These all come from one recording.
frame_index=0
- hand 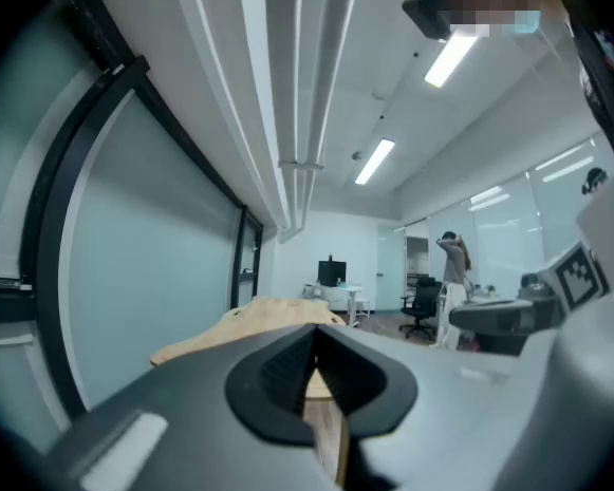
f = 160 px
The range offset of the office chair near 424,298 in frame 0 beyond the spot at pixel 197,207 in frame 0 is 1.44 m.
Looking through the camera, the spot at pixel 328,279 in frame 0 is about 2.83 m away.
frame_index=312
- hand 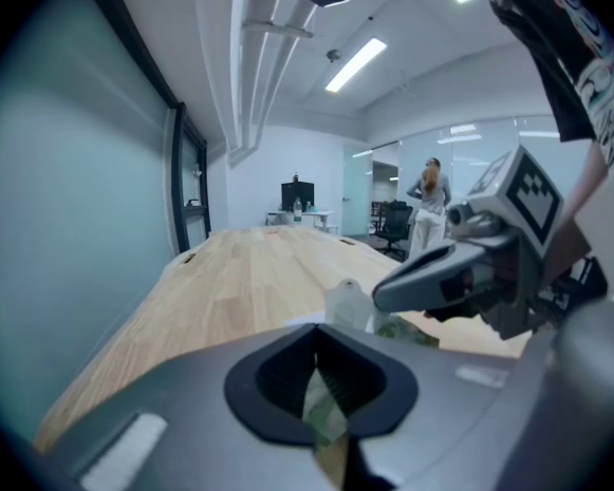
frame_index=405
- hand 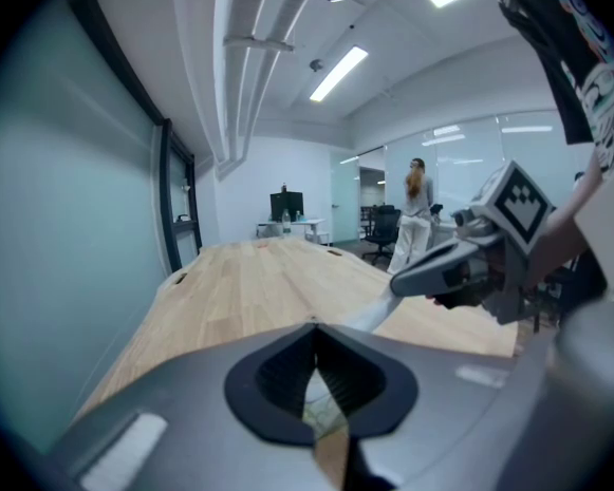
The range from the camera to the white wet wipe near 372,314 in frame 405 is 0.17 m.
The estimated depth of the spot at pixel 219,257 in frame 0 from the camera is 1.47 m.
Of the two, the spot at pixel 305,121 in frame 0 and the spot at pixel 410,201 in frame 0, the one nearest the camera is the spot at pixel 305,121 in frame 0.
